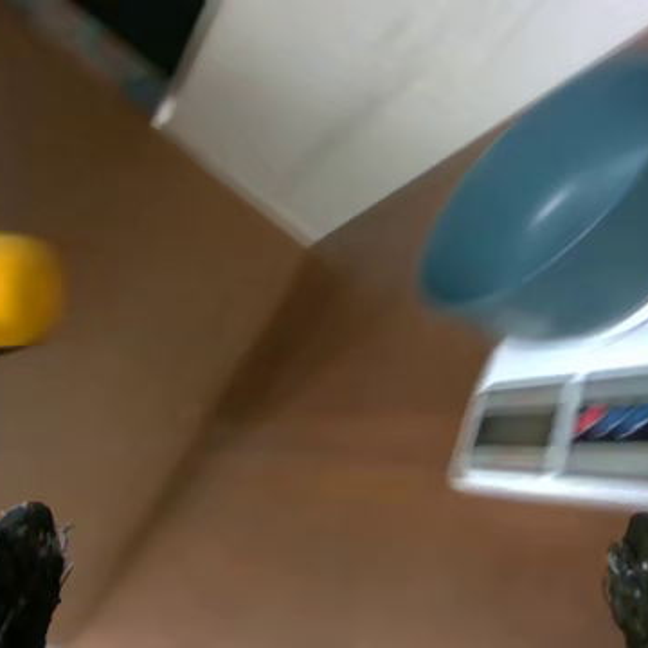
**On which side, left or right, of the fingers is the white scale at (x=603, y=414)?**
Right

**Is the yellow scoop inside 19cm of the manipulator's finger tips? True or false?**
False

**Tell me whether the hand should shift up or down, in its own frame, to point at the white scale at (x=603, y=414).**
Down

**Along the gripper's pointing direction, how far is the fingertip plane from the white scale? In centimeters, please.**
16.9cm

